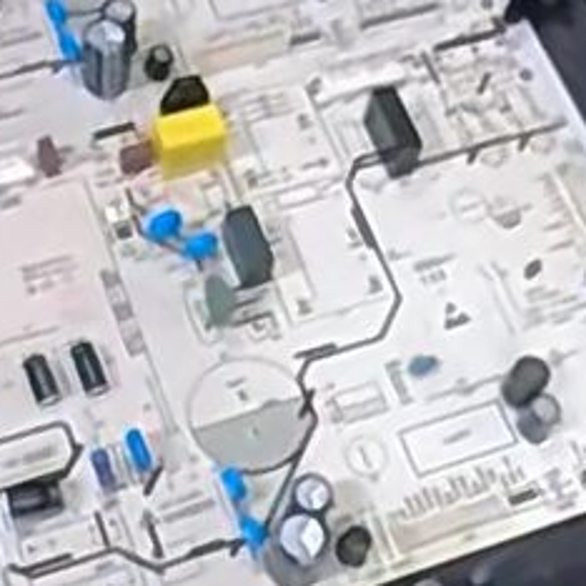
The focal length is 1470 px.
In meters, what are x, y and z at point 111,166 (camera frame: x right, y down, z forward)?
(-0.049, -0.034, 0.393)

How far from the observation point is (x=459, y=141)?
1.344 ft

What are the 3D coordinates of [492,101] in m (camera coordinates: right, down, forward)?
(0.057, -0.055, 0.417)

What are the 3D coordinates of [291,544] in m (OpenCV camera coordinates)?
(0.000, 0.057, 0.335)

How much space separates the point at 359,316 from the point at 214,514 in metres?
0.07

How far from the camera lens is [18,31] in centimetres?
40.7

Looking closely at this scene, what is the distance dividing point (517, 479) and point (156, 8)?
16.7 centimetres

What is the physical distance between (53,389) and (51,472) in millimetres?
21

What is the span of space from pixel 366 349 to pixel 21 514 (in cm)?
9.6

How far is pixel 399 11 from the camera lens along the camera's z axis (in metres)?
0.43

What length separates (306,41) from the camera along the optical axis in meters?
0.42

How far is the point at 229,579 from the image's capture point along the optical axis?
1.144 feet

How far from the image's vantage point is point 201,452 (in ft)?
1.19

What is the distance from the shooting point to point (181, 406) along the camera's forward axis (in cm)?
36.6

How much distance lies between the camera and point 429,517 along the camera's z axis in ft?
1.18

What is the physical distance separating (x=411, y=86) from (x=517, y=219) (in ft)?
0.16

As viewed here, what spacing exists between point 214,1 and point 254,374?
11.8 cm

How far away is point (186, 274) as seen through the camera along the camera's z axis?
0.38 m
